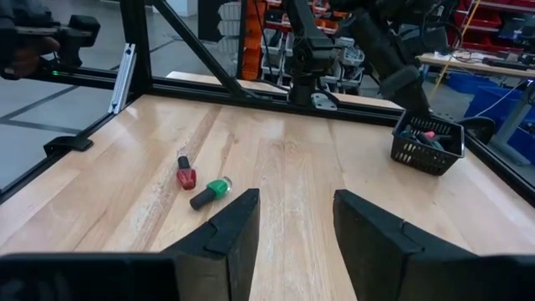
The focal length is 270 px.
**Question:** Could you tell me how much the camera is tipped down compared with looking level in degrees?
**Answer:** 32

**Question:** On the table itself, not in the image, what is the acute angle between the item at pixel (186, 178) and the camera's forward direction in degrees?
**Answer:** 34

